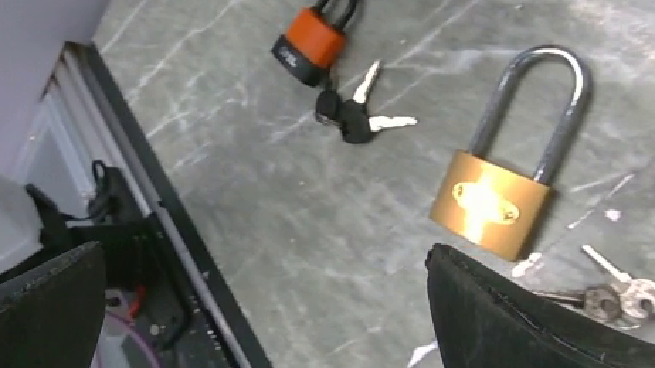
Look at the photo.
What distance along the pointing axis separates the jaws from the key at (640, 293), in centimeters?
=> 5.1 cm
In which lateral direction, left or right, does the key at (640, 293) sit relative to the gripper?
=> Right
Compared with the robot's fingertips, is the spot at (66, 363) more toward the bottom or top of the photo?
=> Bottom
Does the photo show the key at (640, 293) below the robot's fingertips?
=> Yes
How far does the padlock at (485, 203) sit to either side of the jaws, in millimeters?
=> 114 mm right
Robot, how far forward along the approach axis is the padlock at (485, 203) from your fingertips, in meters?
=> 0.109 m
